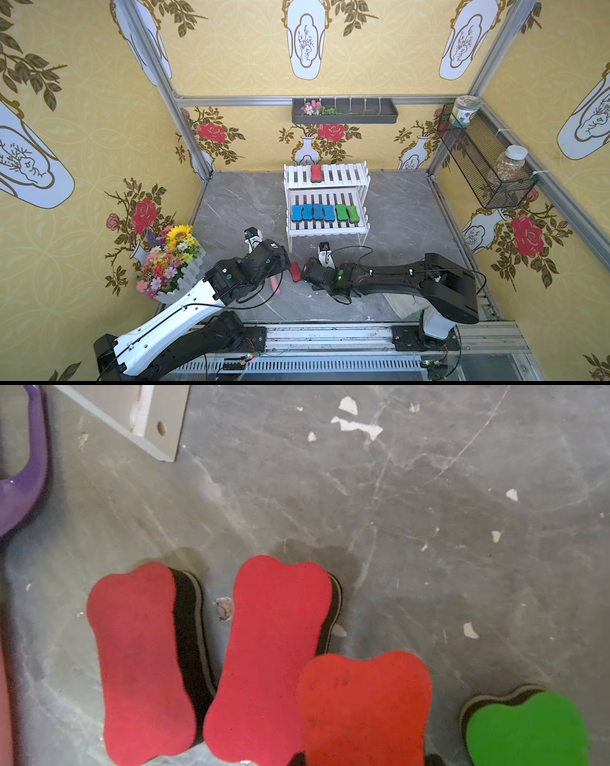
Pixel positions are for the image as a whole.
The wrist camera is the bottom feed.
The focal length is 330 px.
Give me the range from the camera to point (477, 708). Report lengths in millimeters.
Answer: Approximately 102 millimeters
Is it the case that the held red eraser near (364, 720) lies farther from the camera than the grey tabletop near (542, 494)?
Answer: No
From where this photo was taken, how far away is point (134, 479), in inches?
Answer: Approximately 7.0 inches
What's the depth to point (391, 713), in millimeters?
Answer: Approximately 85 millimeters
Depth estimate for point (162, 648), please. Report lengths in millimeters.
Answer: Approximately 136 millimeters
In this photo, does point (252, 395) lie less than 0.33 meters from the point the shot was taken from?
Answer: Yes
